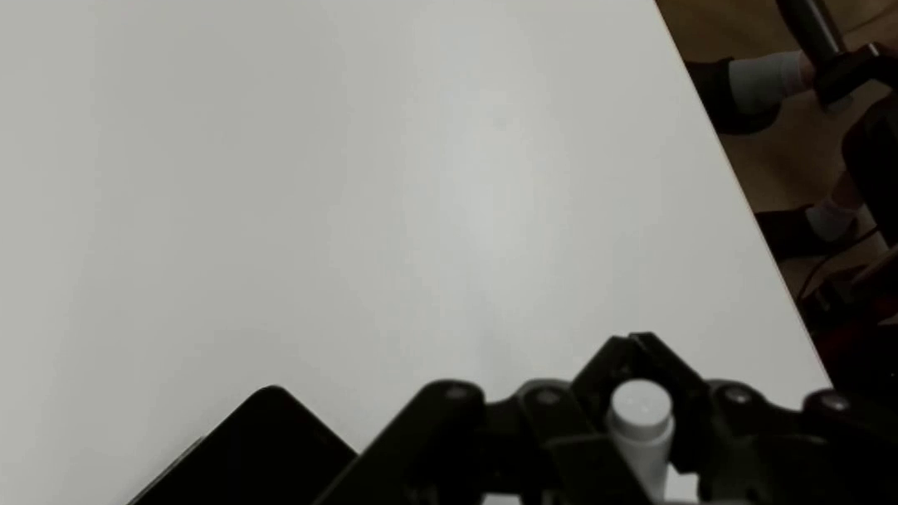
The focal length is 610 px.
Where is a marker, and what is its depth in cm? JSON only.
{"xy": [641, 414], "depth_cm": 12.3}
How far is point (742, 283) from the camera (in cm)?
33.9
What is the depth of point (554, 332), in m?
0.310
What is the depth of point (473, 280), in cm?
31.6
